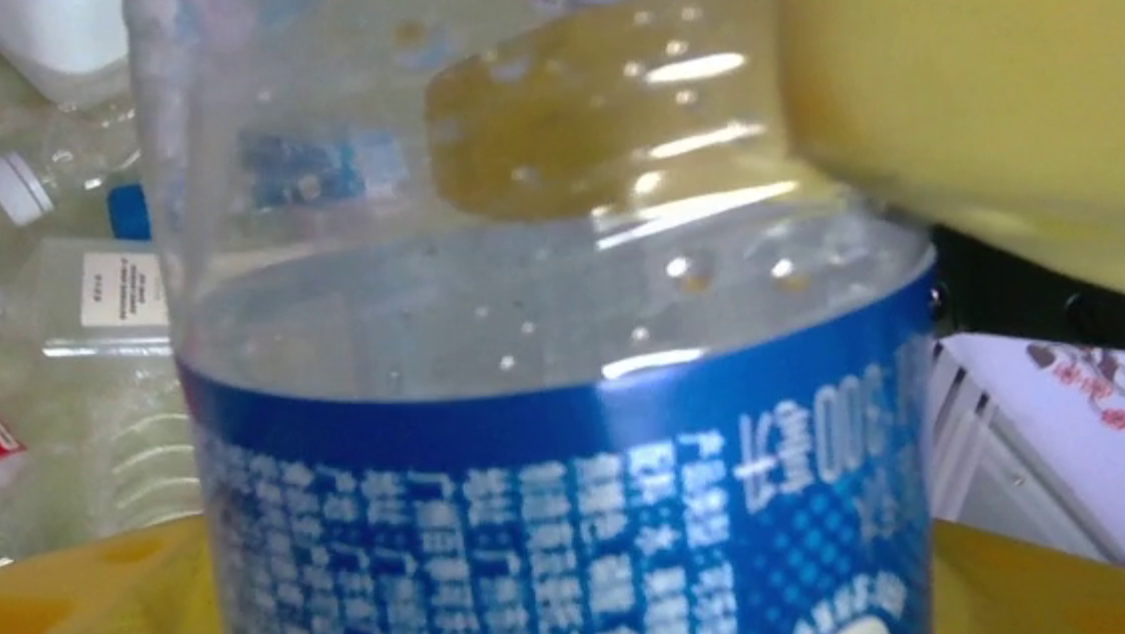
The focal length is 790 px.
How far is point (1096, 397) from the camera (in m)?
0.611
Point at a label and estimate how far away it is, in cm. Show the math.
Pixel: (122, 291)
Edges: (124, 253), (124, 325)
Apparent span = 325 - 253 = 72 px
Physical span ≈ 3.2 cm
Distance = focal length × physical span / apparent span = 790 × 3.2 / 72 = 35.1 cm
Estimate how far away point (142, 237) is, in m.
0.367
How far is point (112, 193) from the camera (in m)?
0.370
